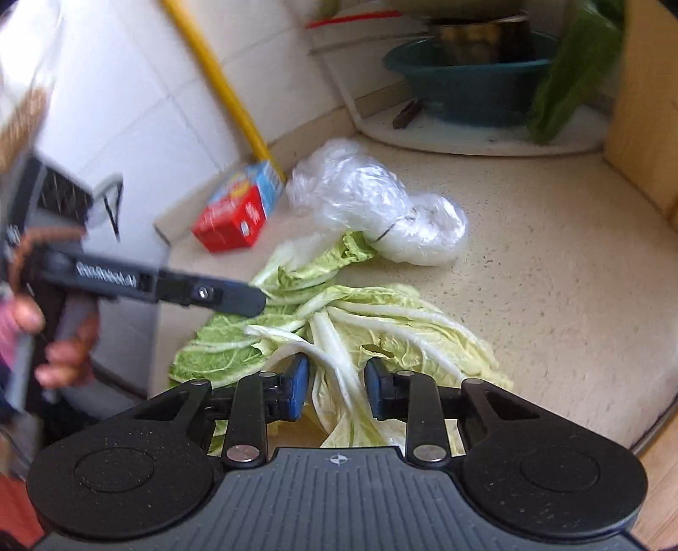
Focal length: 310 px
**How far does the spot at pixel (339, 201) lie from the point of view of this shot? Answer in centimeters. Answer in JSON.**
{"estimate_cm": 19.3}

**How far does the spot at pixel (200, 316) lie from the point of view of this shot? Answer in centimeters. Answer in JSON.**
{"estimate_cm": 25.9}

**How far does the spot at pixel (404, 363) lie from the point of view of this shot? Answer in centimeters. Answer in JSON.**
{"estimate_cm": 13.3}

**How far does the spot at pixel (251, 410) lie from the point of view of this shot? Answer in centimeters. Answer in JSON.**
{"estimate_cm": 7.2}

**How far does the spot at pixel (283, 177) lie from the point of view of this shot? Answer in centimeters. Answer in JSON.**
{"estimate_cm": 38.4}

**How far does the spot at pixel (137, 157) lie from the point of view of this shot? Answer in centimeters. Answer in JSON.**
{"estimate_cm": 33.2}

